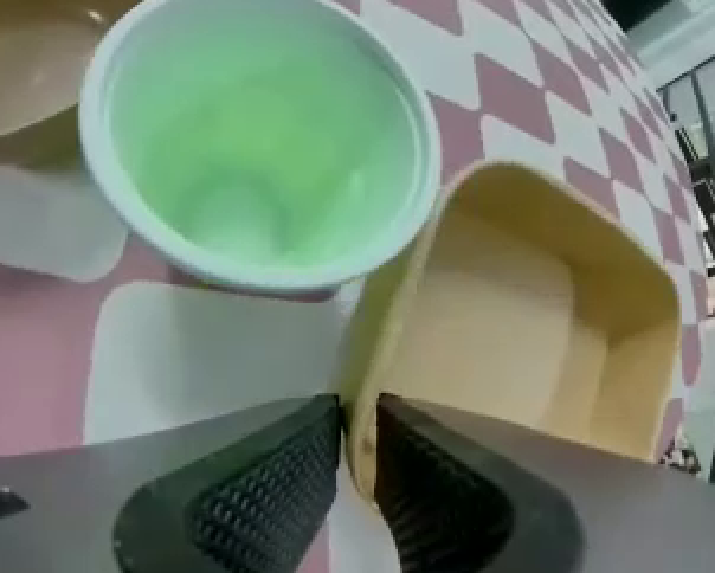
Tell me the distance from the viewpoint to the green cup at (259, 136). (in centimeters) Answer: approx. 10.7cm
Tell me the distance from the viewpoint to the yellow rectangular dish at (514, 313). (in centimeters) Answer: approx. 15.7cm
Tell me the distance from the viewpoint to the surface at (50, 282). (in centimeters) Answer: approx. 9.8cm
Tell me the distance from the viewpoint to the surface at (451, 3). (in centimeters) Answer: approx. 22.1cm
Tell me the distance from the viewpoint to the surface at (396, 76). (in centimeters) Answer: approx. 7.7cm
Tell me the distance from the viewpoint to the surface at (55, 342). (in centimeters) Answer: approx. 9.7cm
